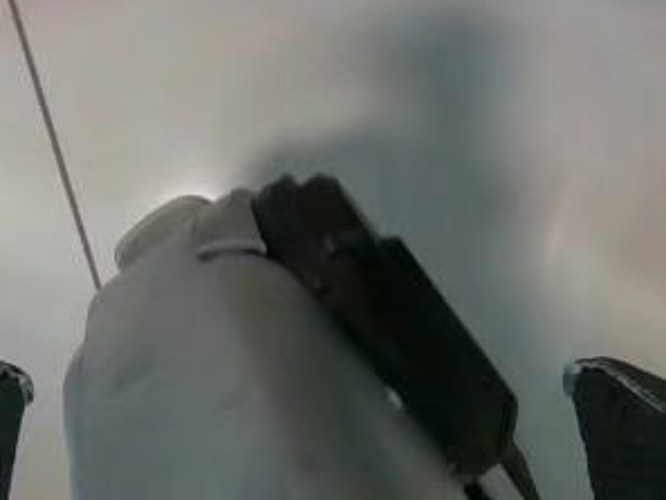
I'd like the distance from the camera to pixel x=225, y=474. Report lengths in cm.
roughly 13.0 cm

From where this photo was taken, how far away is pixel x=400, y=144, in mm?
roughly 527 mm

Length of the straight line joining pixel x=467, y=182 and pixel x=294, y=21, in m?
roughly 0.133 m

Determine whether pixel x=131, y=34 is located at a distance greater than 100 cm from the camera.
no

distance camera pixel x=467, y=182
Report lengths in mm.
roughly 530 mm

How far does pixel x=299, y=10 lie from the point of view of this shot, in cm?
roughly 51.8 cm

